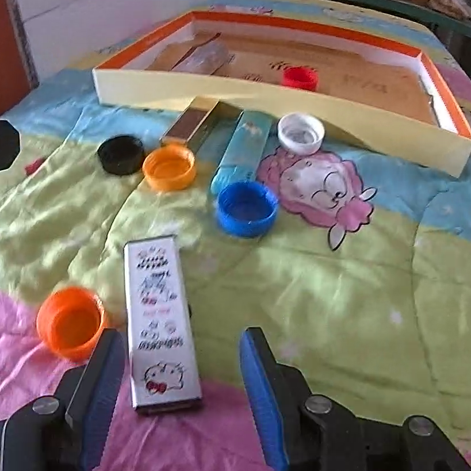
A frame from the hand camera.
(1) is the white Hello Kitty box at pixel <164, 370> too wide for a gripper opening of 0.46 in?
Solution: Yes.
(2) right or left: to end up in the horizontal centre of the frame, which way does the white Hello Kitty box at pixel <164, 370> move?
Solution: Right.
